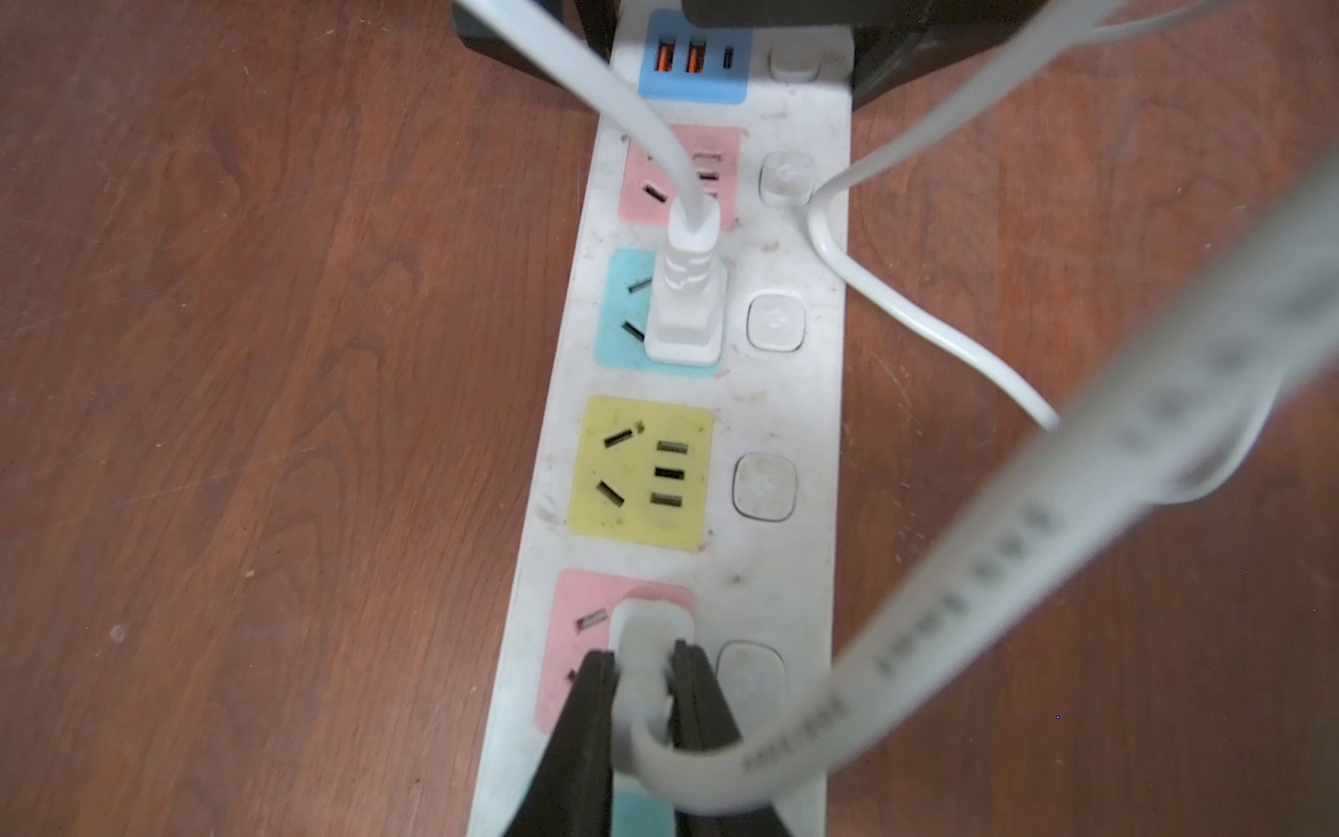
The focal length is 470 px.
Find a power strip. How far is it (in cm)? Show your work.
Pixel: (685, 460)
Edges: (545, 411), (837, 465)
Apparent size = √((837 - 545)² + (465 - 411)²) = 297 px
Physical size ≈ 7.7 cm
Depth = focal length × physical size / apparent size = 470 × 7.7 / 297 = 12.2 cm
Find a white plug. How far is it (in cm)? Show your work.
Pixel: (685, 323)
Edges: (653, 274), (725, 284)
Apparent size = √((725 - 653)² + (284 - 274)²) = 73 px
Physical size ≈ 1.8 cm
Depth = focal length × physical size / apparent size = 470 × 1.8 / 73 = 11.6 cm
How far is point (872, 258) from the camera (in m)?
0.16
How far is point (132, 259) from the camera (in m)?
0.18
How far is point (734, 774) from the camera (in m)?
0.06
